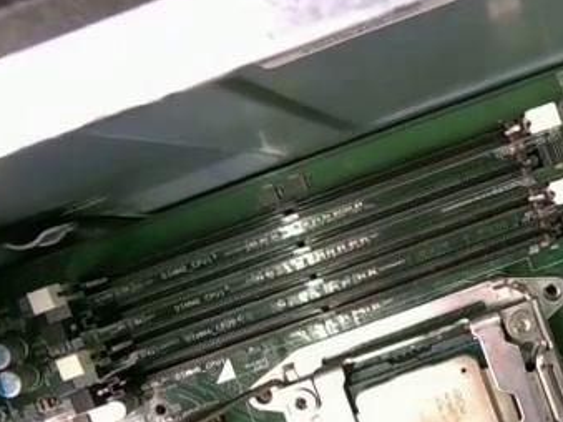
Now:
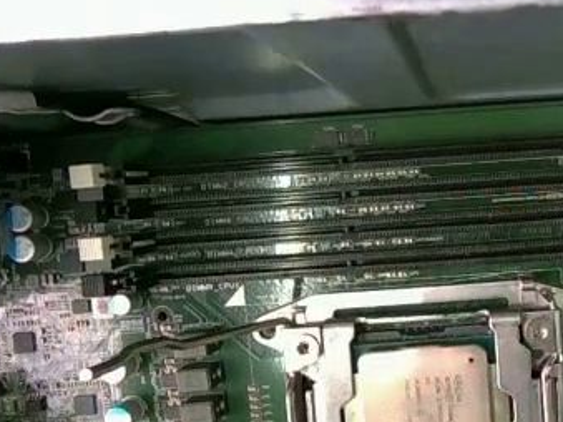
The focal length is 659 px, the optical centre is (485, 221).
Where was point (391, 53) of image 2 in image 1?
[262, 110]
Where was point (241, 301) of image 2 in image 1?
[231, 374]
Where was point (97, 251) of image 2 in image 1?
[75, 367]
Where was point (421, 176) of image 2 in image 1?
[366, 208]
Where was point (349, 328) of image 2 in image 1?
[338, 371]
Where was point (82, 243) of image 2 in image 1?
[61, 363]
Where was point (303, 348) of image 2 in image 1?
[300, 403]
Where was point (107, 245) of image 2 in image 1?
[86, 358]
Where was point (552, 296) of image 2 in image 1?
[524, 287]
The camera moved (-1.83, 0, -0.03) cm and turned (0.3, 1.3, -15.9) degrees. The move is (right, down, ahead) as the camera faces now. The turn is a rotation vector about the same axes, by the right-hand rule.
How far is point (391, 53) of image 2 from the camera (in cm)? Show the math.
Match in image 1: (262, 110)
Lens distortion: small
Corrected for the turn = (262, 110) rotated by (-0.3, -1.3, 15.9) degrees = (285, 53)
Parallax in x = 285 - 391 = -106 px
Pixels from centre = 285 - 485 = -200 px
Depth = (focal length × move right - pixels from centre × move ahead) / parallax = (659 × (-1.83) - (-200) × (-0.03)) / (-106) = (-1205.97 - 6) / (-106) = -1211.97 / (-106) = 11.4 cm
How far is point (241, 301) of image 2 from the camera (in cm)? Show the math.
Match in image 1: (231, 374)
Lens distortion: small
Corrected for the turn = (231, 374) rotated by (-0.3, -1.3, 15.9) degrees = (180, 301)
Parallax in x = 180 - 241 = -61 px
Pixels from centre = 180 - 485 = -305 px
Depth = (focal length × move right - pixels from centre × move ahead) / parallax = (659 × (-1.83) - (-305) × (-0.03)) / (-61) = (-1205.97 - 9.15) / (-61) = -1215.12 / (-61) = 19.9 cm
